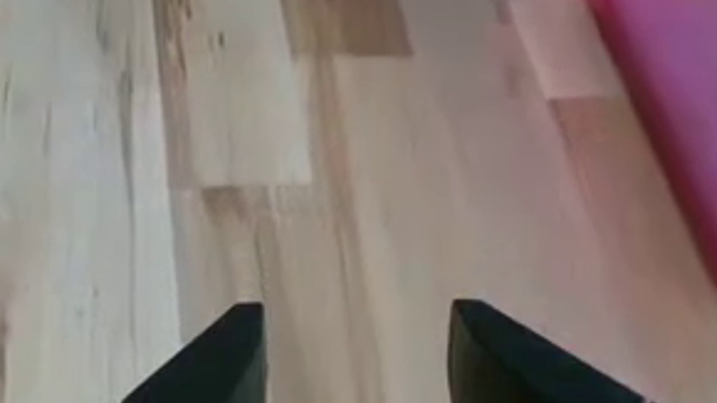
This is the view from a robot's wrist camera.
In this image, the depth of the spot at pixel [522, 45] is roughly 0.296 m.
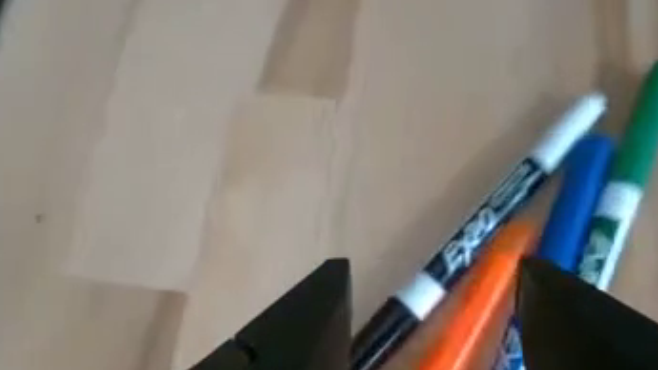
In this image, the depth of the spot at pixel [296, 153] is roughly 0.206 m.
